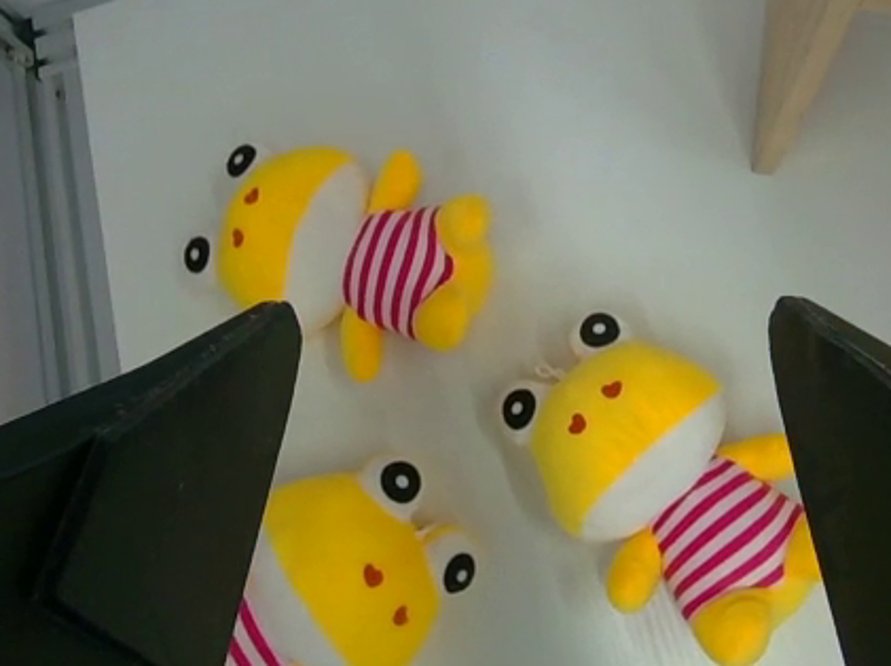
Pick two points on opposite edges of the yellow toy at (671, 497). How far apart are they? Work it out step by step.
Physical span ≈ 18.5 cm
Opposite edges: (537, 383), (797, 605)
Span in pixels = √((797 - 537)² + (605 - 383)²) = 342 px
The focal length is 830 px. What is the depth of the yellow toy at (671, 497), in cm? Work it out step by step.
Depth = focal length × physical span / span in pixels = 830 × 18.5 / 342 = 44.9 cm
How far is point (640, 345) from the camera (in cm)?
49.1
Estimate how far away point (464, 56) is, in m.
0.631
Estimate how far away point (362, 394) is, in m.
0.547
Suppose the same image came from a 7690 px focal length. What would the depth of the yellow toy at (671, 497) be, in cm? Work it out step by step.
Depth = focal length × physical span / span in pixels = 7690 × 18.5 / 342 = 416.0 cm
